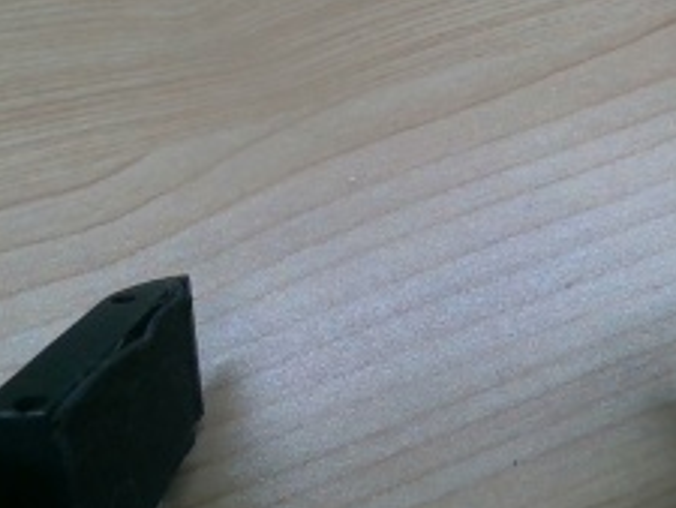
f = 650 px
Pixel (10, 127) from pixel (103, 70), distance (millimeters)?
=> 22 millimeters
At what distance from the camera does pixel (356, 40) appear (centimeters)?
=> 14.4 centimeters
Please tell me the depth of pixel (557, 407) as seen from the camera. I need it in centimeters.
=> 10.1 centimeters
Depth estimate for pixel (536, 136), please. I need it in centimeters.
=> 12.8 centimeters
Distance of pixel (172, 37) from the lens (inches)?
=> 5.8 inches
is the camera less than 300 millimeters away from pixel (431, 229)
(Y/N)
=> Y
